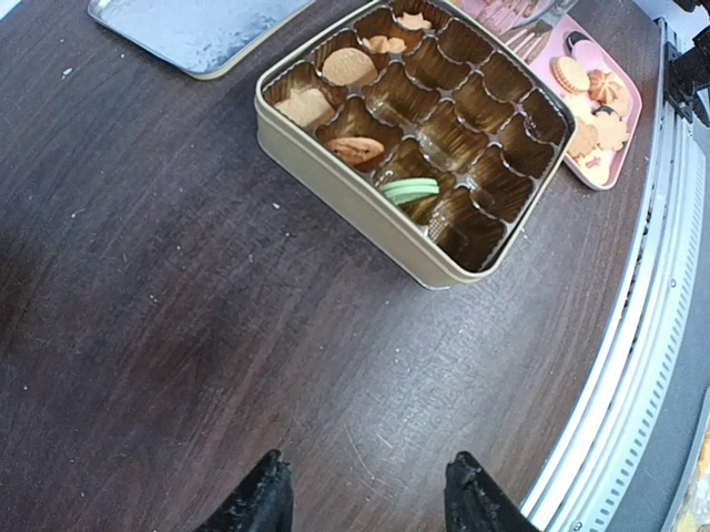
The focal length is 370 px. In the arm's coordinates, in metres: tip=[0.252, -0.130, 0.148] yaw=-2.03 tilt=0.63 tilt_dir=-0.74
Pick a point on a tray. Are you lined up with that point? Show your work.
Tray: pixel (455, 124)
Where the gripper would land if it went straight down: (324, 397)
Offset right in the picture ≈ 0.079 m
Offset up in the picture ≈ 0.179 m
Picture right, in the arm's axes = (cos(yaw), sin(yaw)) = (cos(-2.03), sin(-2.03)) = (-0.443, -0.896)
Picture up, in the arm's axes = (-sin(yaw), cos(yaw)) = (0.896, -0.443)
Move = offset right × picture right + offset up × picture up = 0.079 × (-0.443, -0.896) + 0.179 × (0.896, -0.443) = (0.125, -0.150) m
Target = tip + move = (0.252, -0.130) + (0.125, -0.150) = (0.377, -0.280) m
Distance to move = √(0.125² + (-0.150)²) = 0.195 m
Lined up (within 0.02 m)? 0.195 ≥ 0.02, so no
